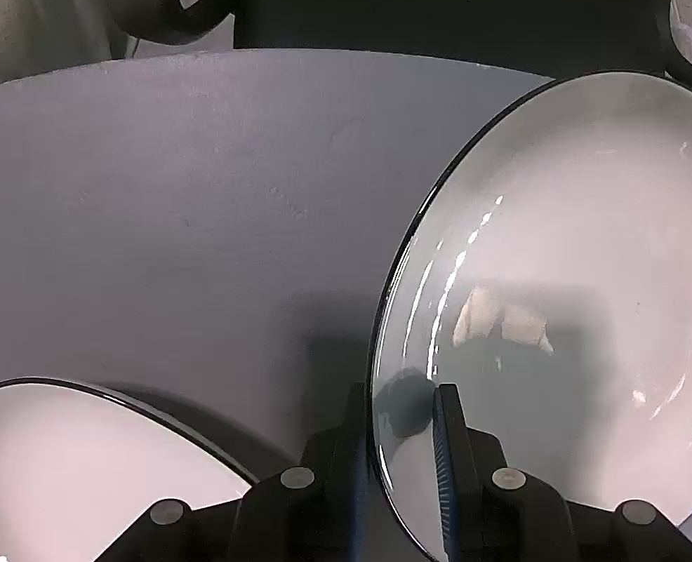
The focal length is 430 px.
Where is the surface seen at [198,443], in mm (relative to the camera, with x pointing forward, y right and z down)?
(119, -46, 49)

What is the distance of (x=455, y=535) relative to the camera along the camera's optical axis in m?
0.064

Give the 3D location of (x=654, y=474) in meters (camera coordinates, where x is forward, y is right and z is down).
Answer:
(0.125, 0.118, 0.078)

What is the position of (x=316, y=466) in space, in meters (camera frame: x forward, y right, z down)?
(0.083, -0.007, 0.038)

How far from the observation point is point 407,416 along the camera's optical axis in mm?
115

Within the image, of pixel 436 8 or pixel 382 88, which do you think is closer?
pixel 382 88

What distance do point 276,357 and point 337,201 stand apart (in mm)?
55

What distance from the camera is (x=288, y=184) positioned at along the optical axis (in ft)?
0.447

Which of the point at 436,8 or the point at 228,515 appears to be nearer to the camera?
the point at 228,515

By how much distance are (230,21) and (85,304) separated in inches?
12.84

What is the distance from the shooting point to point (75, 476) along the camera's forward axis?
13.8cm

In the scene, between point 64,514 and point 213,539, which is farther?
point 64,514

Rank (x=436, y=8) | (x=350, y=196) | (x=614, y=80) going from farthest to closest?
(x=436, y=8)
(x=350, y=196)
(x=614, y=80)

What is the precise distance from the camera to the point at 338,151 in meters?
0.136

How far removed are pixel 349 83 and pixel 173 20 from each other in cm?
16.3

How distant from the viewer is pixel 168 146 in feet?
0.433

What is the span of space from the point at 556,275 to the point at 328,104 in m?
0.092

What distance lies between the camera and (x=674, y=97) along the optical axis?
92 mm

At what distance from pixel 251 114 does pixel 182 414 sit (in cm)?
10.7

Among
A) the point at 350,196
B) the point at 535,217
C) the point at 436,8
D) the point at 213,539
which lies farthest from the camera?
the point at 436,8

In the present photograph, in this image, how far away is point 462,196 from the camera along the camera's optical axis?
0.356 feet

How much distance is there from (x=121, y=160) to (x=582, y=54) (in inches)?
17.02

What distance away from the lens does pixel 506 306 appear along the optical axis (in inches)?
4.87
